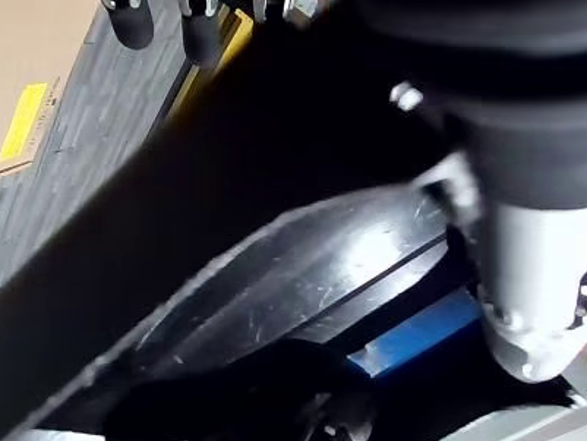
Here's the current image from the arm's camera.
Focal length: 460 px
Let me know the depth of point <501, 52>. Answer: 6.4 centimetres
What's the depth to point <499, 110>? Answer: 7.0 centimetres
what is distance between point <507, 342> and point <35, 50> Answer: 39.2 centimetres
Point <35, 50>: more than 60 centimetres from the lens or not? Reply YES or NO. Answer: NO
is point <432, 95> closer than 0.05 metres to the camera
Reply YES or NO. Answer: NO
